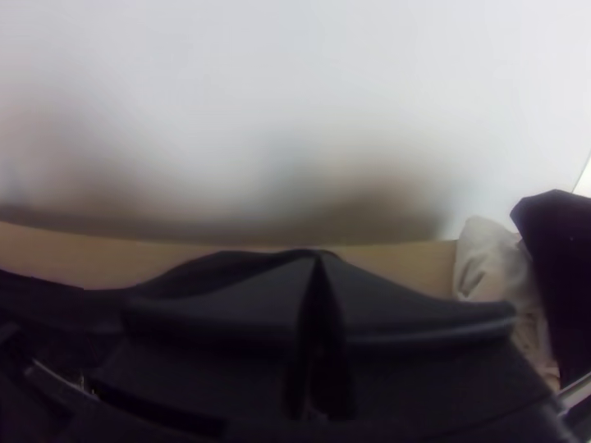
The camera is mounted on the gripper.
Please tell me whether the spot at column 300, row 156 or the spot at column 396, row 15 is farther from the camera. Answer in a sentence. Between the spot at column 300, row 156 and the spot at column 396, row 15, the more distant from the lens is the spot at column 300, row 156.
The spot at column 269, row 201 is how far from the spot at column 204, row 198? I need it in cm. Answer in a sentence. The Euclidean distance from the spot at column 204, row 198 to the spot at column 269, row 201 measures 10.1 cm.
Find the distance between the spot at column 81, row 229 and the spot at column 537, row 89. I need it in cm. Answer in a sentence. From the spot at column 81, row 229 to the spot at column 537, row 89 it is 87.3 cm.
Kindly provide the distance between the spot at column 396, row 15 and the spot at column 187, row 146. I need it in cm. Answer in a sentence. The distance from the spot at column 396, row 15 to the spot at column 187, row 146 is 31.6 cm.
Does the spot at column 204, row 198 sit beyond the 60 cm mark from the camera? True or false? false
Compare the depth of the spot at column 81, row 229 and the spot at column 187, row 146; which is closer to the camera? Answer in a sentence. Of the spot at column 81, row 229 and the spot at column 187, row 146, nearest the camera position is the spot at column 187, row 146.
